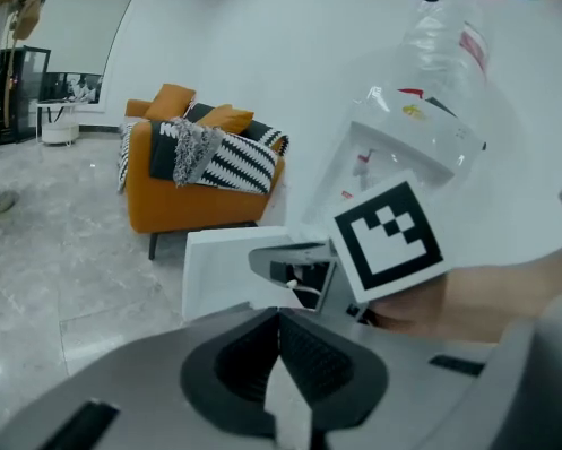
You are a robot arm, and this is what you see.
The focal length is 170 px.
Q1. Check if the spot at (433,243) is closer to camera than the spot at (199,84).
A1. yes

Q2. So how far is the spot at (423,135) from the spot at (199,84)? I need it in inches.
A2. 82.3 in

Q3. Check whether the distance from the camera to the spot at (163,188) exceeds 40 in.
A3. no

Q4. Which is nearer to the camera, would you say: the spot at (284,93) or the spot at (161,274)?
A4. the spot at (161,274)

